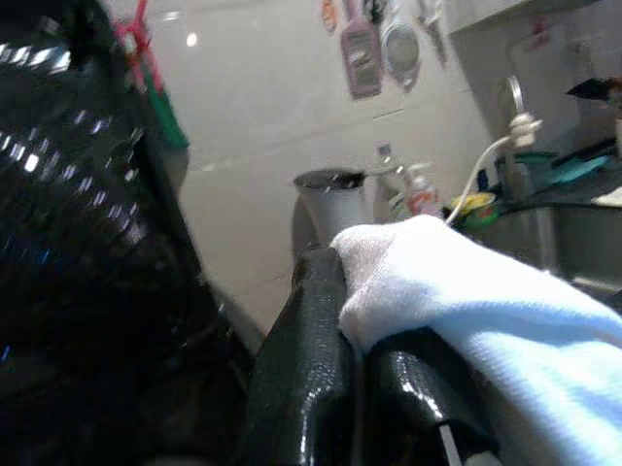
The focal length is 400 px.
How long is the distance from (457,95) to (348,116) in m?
0.333

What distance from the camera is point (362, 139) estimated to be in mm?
924

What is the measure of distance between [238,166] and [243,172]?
0.050 ft

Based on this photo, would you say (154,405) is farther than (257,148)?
No

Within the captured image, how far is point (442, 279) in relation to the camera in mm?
62

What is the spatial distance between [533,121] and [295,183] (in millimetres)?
524

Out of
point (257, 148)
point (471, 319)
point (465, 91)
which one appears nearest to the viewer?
point (471, 319)

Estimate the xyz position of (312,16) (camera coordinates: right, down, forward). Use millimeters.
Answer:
(1, -483, 839)

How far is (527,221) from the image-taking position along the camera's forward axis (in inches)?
39.44

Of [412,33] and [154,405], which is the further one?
[412,33]

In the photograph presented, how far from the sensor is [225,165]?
80.2cm

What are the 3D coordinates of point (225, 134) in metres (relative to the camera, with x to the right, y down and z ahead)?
(-0.174, -0.214, 0.796)

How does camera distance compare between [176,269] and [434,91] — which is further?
[434,91]

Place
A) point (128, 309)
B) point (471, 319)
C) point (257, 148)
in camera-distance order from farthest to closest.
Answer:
point (257, 148)
point (128, 309)
point (471, 319)

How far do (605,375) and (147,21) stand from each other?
83.5 centimetres

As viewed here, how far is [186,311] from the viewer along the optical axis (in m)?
0.422

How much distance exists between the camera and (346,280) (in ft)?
0.267

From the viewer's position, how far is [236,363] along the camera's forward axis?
447 mm

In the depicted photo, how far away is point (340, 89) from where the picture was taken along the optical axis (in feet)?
2.910

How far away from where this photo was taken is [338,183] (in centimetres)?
78.5

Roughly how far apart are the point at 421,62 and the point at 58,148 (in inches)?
33.94

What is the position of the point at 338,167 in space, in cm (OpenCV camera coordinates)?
(6.1, -16.6, 90.7)

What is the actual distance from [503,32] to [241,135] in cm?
79.2
